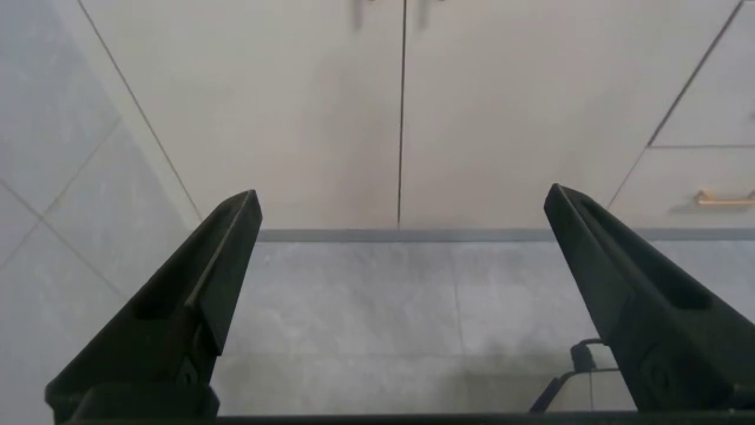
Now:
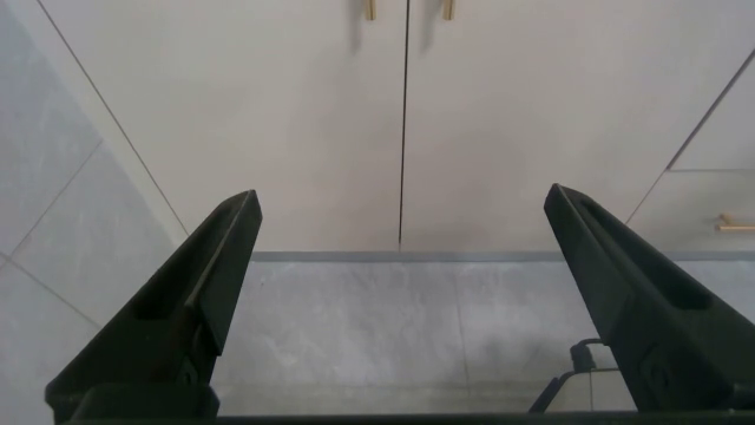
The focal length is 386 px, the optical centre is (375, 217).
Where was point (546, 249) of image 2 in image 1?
[538, 227]
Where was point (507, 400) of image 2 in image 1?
[501, 368]
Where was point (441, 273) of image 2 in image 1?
[438, 252]
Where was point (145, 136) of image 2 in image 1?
[161, 114]
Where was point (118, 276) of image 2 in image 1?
[134, 249]
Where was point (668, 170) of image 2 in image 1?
[649, 146]
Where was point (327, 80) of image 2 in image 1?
[331, 60]
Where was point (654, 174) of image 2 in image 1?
[636, 151]
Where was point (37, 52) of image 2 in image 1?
[65, 33]
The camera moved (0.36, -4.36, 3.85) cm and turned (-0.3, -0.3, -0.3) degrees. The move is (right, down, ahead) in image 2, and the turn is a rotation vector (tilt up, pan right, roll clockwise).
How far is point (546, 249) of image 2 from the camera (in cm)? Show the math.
Same point in image 1: (538, 227)
Lens distortion: small
Corrected for the turn = (538, 227) rotated by (0.3, 0.3, 0.3) degrees = (540, 226)
Parallax in y = 226 - 249 = -23 px
Pixels from centre = 226 - 217 = 9 px
Depth = (focal length × move down - pixels from centre × move ahead) / parallax = (386 × (-4.36) - 9 × 3.85) / (-23) = (-1682.96 - 34.65) / (-23) = -1717.61 / (-23) = 74.7 cm
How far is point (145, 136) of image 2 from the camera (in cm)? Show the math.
Same point in image 1: (161, 114)
Lens distortion: small
Corrected for the turn = (161, 114) rotated by (0.3, 0.3, 0.3) degrees = (164, 111)
Parallax in y = 111 - 136 = -25 px
Pixels from centre = 111 - 217 = -106 px
Depth = (focal length × move down - pixels from centre × move ahead) / parallax = (386 × (-4.36) - (-106) × 3.85) / (-25) = (-1682.96 - (-408.1)) / (-25) = -1274.86 / (-25) = 51.0 cm
